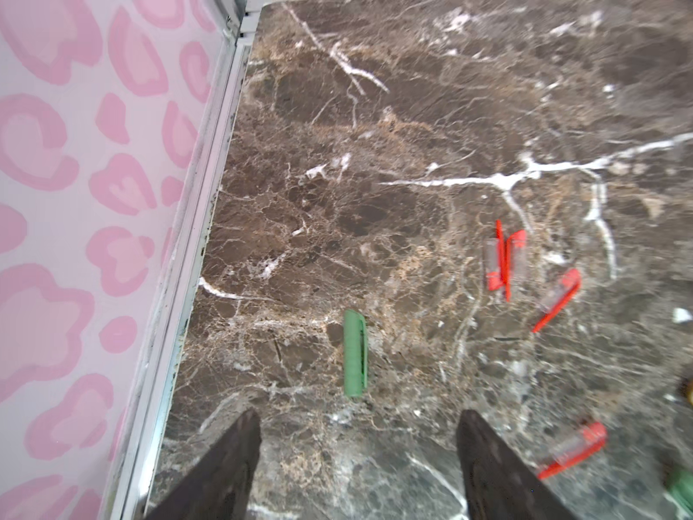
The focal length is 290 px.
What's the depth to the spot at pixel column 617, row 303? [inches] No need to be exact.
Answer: The spot at pixel column 617, row 303 sits about 8 inches away.
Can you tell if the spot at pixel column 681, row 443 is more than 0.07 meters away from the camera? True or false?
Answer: true
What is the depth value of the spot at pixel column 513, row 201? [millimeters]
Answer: It's roughly 226 millimeters from the lens.
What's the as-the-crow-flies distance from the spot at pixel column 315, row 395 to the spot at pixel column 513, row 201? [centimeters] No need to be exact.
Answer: My estimate is 21 centimeters.
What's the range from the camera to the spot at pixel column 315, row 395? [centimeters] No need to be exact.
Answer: Around 22 centimeters.
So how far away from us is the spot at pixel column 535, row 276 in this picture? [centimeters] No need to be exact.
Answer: The spot at pixel column 535, row 276 sits about 21 centimeters away.
